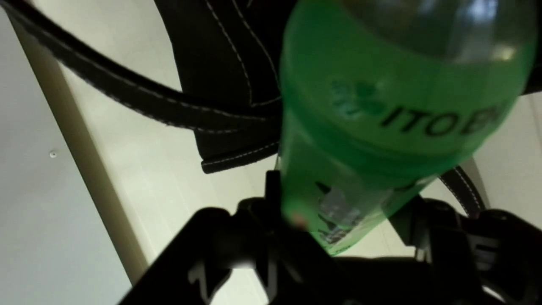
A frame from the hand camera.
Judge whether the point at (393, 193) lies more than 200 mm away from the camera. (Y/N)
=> N
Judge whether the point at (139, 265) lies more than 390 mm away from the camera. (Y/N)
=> Y
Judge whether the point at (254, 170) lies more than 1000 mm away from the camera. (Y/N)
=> N
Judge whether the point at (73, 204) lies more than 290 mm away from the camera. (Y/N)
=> Y
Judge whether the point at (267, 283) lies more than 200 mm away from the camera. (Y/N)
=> N
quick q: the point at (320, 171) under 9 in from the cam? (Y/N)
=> Y
